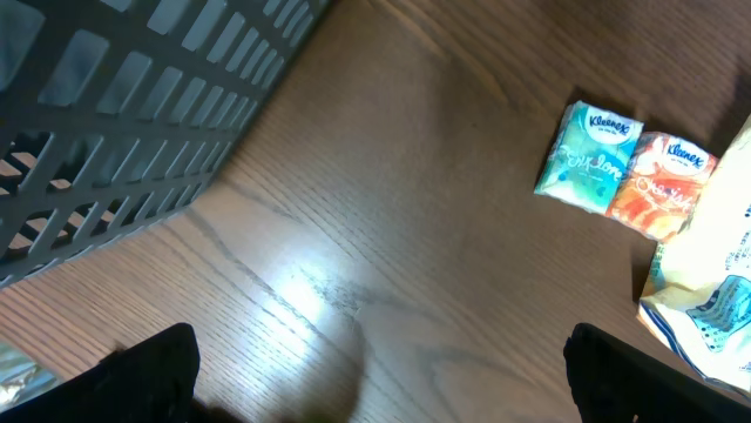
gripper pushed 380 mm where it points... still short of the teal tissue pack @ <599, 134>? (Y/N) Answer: N
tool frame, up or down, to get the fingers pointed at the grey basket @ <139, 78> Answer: up
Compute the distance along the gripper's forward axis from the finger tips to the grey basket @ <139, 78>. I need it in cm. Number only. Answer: 9.0
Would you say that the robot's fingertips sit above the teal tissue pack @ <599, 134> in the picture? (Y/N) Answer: N
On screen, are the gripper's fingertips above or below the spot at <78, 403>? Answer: above
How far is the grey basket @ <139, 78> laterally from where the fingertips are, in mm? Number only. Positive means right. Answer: -96
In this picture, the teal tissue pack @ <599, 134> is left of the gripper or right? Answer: right
